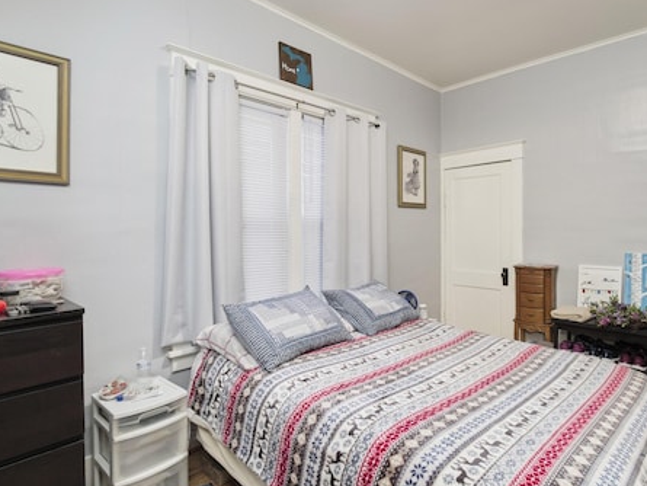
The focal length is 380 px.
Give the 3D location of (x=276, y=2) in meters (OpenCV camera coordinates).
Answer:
(-0.31, -1.66, 2.64)

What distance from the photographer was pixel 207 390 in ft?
7.06

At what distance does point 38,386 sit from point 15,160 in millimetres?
998

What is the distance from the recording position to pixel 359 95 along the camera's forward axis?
3.28m

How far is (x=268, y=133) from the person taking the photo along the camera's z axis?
2729 millimetres

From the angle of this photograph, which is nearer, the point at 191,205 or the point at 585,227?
the point at 191,205

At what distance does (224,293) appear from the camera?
243 cm

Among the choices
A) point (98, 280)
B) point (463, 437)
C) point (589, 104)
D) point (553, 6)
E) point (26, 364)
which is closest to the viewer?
point (463, 437)

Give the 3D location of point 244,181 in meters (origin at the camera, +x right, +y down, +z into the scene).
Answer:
(-0.51, -0.42, 2.63)

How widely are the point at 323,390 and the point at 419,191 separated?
2.66m

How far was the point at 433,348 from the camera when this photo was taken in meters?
2.22

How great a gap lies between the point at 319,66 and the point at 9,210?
2150 millimetres

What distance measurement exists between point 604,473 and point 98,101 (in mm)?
2601

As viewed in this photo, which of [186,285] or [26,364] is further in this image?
[186,285]

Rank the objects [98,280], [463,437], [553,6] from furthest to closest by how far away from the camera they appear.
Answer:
[553,6]
[98,280]
[463,437]

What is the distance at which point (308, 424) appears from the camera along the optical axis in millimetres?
1549

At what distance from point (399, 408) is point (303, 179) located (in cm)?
188

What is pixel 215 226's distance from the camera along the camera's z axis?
2.36 meters

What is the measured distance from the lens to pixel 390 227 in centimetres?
359

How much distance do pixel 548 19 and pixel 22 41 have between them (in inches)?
127

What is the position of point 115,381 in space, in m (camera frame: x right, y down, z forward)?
(-1.02, 0.69, 2.08)

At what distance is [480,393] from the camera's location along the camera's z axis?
1.60 m
